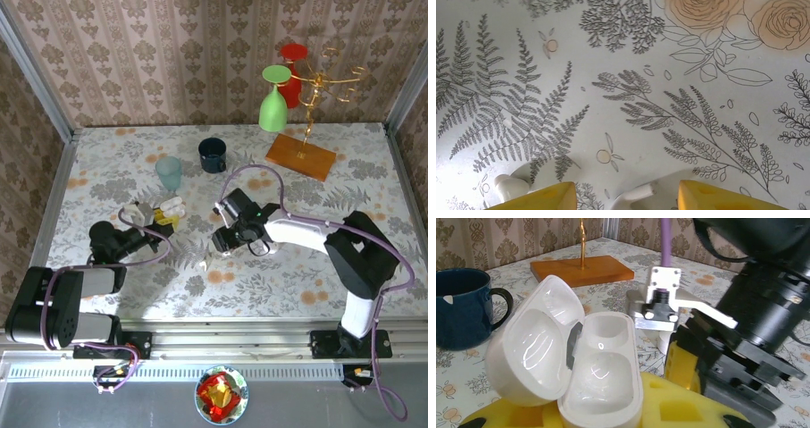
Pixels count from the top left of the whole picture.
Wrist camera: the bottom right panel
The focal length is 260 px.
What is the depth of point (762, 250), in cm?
17.4
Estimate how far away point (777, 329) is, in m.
0.188
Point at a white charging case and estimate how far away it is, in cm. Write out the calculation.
Location: (603, 395)
Edges: (513, 315), (640, 416)
Size in the image = √((640 - 513)² + (416 - 315)²) = 162 px
True size ≈ 3.9 cm
Depth = focal length × true size / size in the image = 260 × 3.9 / 162 = 6.3 cm
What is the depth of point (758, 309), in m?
0.190
